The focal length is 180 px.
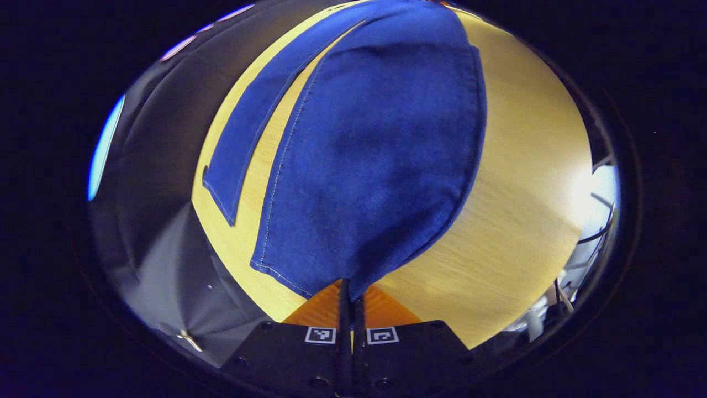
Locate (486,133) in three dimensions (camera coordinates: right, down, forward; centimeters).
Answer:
(9.0, -5.2, 8.5)

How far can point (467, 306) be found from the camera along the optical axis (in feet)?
0.29

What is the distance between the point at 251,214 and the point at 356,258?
16.3 centimetres

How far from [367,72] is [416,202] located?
0.464ft

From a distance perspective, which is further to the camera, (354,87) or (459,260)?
(354,87)

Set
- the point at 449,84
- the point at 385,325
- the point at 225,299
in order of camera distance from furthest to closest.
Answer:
the point at 225,299, the point at 449,84, the point at 385,325

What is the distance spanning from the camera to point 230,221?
9.25 inches

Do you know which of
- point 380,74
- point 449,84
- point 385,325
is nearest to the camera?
point 385,325

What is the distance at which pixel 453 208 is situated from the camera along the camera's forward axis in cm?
9.7

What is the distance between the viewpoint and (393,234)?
0.12 metres

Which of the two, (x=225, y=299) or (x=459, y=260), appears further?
(x=225, y=299)

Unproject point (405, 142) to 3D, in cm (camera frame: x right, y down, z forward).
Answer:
(3.6, -4.7, 11.2)

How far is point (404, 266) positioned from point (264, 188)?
17.8cm

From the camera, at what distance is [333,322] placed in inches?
2.72

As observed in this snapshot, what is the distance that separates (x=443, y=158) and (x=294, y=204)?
13.2 centimetres

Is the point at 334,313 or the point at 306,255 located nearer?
the point at 334,313

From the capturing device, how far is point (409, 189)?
0.11 m

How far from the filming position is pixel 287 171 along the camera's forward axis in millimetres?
164

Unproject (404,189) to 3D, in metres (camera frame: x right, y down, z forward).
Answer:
(0.034, -0.009, 0.113)

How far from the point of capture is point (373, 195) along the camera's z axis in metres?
0.12

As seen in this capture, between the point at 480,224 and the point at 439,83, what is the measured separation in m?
0.12

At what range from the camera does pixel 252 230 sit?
205mm

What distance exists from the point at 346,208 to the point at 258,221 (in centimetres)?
13.3
